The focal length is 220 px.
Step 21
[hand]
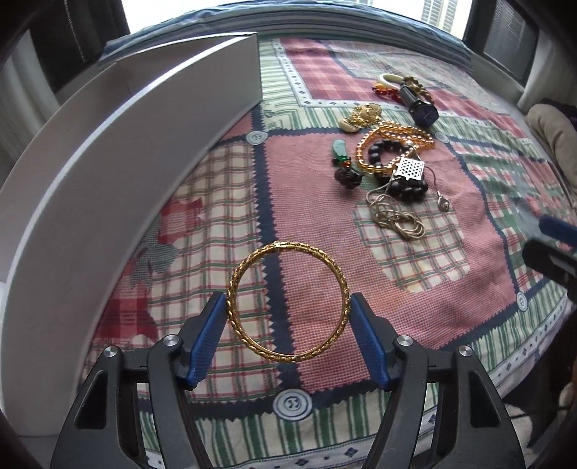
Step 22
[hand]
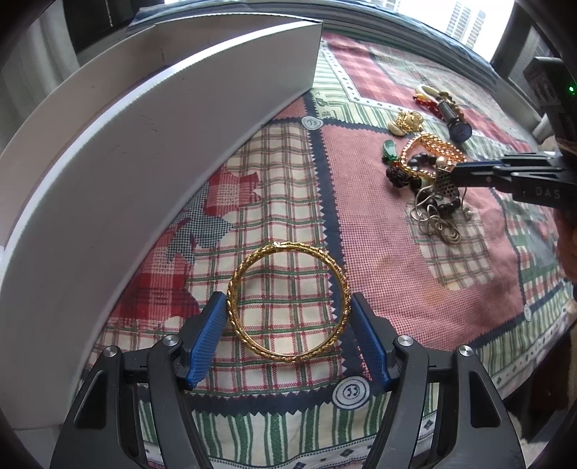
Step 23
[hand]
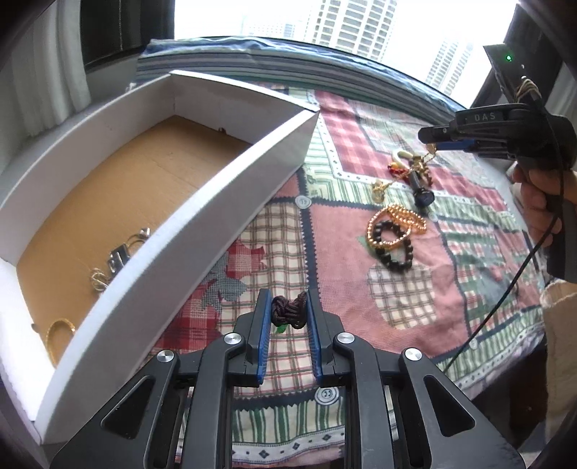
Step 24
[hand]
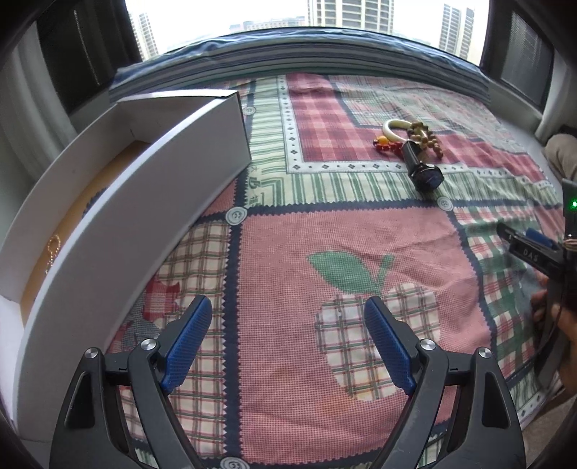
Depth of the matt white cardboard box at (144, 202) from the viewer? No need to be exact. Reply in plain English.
16 cm, roughly.
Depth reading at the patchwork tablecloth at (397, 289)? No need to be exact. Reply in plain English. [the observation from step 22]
Looks like 14 cm.
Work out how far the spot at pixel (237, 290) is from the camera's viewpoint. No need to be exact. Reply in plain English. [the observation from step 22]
Looks like 13 cm.
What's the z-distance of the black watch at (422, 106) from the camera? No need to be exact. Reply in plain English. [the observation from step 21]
Somewhere near 21 cm.
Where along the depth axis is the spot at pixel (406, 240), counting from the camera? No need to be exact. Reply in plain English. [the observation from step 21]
Looks like 16 cm.
